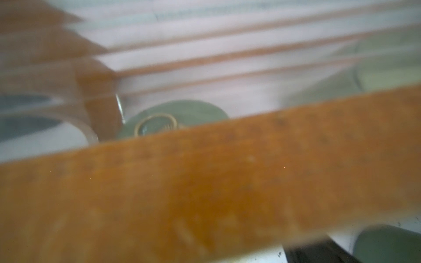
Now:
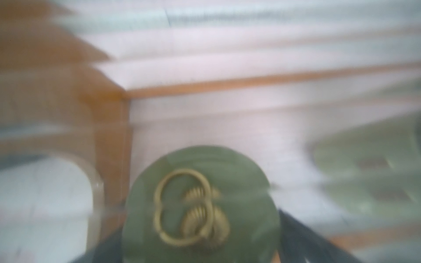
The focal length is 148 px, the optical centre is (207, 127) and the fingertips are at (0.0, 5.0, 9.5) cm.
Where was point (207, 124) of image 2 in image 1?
[191, 90]
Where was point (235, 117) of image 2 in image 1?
[218, 83]
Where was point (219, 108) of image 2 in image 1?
[202, 77]
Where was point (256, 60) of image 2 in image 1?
[237, 37]
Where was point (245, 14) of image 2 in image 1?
[226, 7]
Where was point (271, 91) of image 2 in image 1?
[252, 61]
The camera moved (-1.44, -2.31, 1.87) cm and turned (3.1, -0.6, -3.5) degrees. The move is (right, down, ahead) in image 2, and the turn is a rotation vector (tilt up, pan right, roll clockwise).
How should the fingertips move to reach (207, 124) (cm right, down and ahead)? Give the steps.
Same point in image 1: (191, 90)
Lens distortion: small, but non-square pixels can throw off triangulation
Depth by eye ~ 17.7 cm
Right of the camera = (x - centre x) * depth / focal length = (207 - 207) * 17.7 / 148 = 0.0 cm
Down from the camera = (y - centre y) * depth / focal length = (124 - 127) * 17.7 / 148 = -0.4 cm
From the fingertips = (right, down, depth) - fingertips = (0.0, -0.4, 17.7) - (0.0, 5.0, 9.5) = (0.0, -5.4, 8.2) cm
Between the fingers? no
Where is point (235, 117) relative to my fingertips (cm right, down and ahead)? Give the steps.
Same point in image 1: (218, 83)
Lens distortion: small, but non-square pixels can throw off triangulation
Depth by eye ~ 18.0 cm
Right of the camera = (x - centre x) * depth / focal length = (235 - 207) * 18.0 / 148 = 3.4 cm
Down from the camera = (y - centre y) * depth / focal length = (117 - 127) * 18.0 / 148 = -1.2 cm
From the fingertips = (right, down, depth) - fingertips = (3.4, -1.2, 18.0) - (0.0, 5.0, 9.5) = (3.4, -6.2, 8.5) cm
Between the fingers? no
